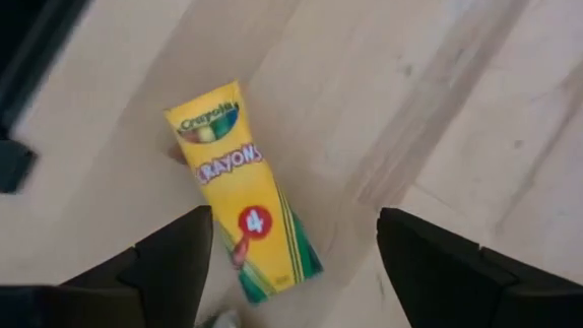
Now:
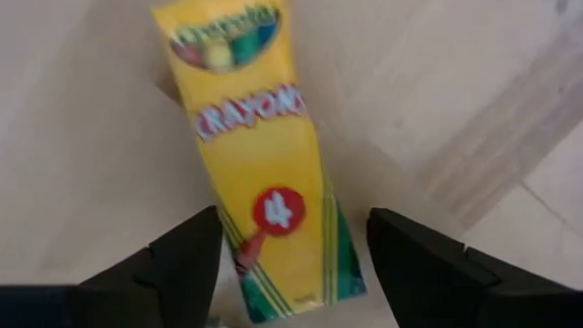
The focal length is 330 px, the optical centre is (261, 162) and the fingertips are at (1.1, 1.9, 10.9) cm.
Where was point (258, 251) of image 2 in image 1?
[246, 251]
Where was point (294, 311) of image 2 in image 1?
[277, 290]
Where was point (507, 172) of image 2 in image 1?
[404, 176]
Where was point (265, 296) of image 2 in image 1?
[256, 282]
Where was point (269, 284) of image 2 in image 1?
[257, 273]
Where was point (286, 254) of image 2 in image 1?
[265, 250]
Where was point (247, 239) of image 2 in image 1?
[237, 243]
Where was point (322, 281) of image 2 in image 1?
[292, 267]
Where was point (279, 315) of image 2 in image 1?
[267, 294]
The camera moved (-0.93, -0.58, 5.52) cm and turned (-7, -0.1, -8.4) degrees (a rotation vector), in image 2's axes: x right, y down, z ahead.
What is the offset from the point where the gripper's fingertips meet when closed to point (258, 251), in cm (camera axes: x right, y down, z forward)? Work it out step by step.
Match in image 1: (246, 251)
Lens distortion: small
Without the rotation = (246, 251) rotated by (7, 0.1, 8.4) degrees = (237, 206)
Parallax in y = 206 − 251 = -45 px
Pixels from centre = 206 − 162 = 44 px
Depth = (focal length × move down − pixels from centre × move ahead) ÷ parallax = (330 × (-0.58) − 44 × 5.52) ÷ (-45) = (-191.4 − 242.88) ÷ (-45) = -434.28 ÷ (-45) = 9.7 cm
Right of the camera = (x − centre x) × depth ÷ focal length = (258 − 261) × 9.7 ÷ 330 = -0.1 cm
Down from the camera = (y − centre y) × depth ÷ focal length = (251 − 162) × 9.7 ÷ 330 = 2.6 cm
From the fingertips = (right, down, depth) − fingertips = (-0.1, 2.6, 9.7) − (1.1, 1.9, 10.9) = (-1.2, 0.7, -1.2) cm
Between the fingers? yes
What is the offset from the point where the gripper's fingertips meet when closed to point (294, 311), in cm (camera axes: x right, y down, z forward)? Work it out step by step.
Match in image 1: (277, 290)
Lens distortion: small
Without the rotation = (277, 290) rotated by (7, 0.1, 8.4) degrees = (262, 247)
Parallax in y = 247 − 311 = -64 px
Pixels from centre = 247 − 162 = 85 px
Depth = (focal length × move down − pixels from centre × move ahead) ÷ parallax = (330 × (-0.58) − 85 × 5.52) ÷ (-64) = (-191.4 − 469.2) ÷ (-64) = -660.6 ÷ (-64) = 10.3 cm
Right of the camera = (x − centre x) × depth ÷ focal length = (294 − 261) × 10.3 ÷ 330 = 1.0 cm
Down from the camera = (y − centre y) × depth ÷ focal length = (311 − 162) × 10.3 ÷ 330 = 4.7 cm
From the fingertips = (right, down, depth) − fingertips = (1.0, 4.7, 10.3) − (1.1, 1.9, 10.9) = (-0.1, 2.8, -0.6) cm
Between the fingers? no
